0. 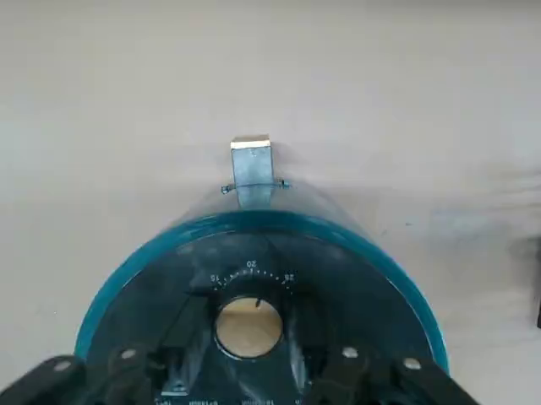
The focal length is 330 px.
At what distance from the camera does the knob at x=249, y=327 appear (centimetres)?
15.2
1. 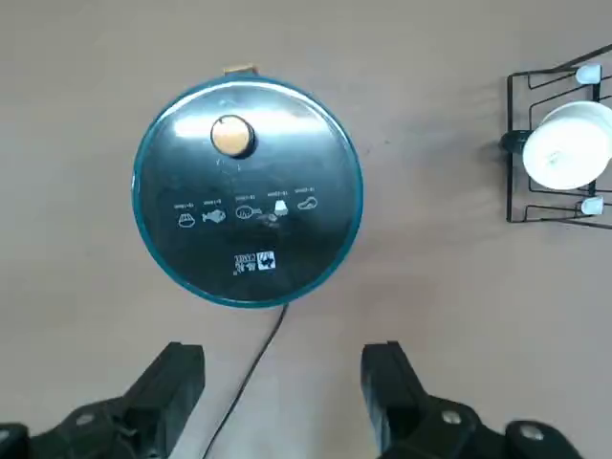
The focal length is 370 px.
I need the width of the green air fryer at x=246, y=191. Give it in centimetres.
20.9
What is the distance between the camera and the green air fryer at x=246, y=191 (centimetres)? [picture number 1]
33.0
